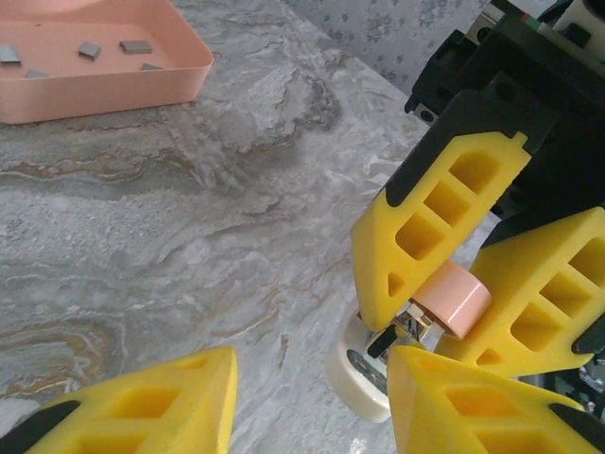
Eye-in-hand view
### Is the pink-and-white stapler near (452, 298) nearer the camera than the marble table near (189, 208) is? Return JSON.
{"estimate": true}

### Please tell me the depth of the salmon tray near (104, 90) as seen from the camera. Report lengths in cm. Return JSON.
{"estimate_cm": 27.7}

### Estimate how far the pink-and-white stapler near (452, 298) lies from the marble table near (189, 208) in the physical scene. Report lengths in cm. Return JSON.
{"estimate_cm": 22.7}

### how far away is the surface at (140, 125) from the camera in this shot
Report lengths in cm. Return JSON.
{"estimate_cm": 31.0}

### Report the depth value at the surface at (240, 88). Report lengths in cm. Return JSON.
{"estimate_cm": 40.0}

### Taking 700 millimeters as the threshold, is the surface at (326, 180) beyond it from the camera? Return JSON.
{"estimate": false}

